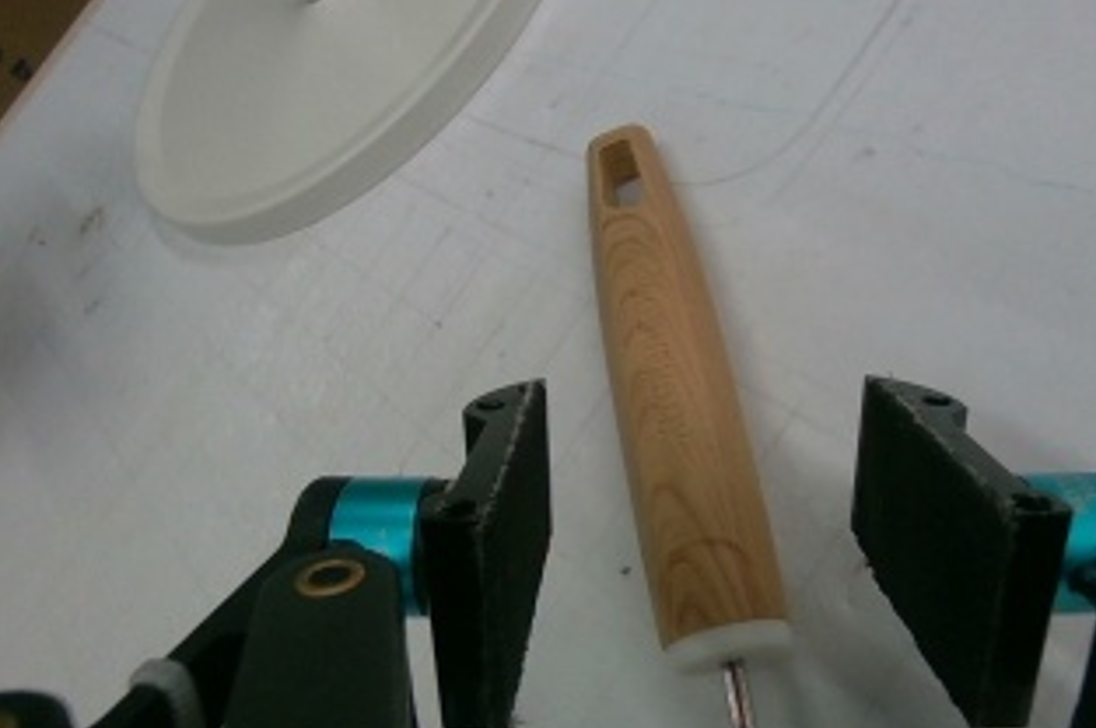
Prompt: Please work out how wide the handle seen at (684, 446) is.
Response: 2.2 cm

Prompt: Can you tell how far the handle seen at (684, 446) is from the camera?
Response: 13.4 cm

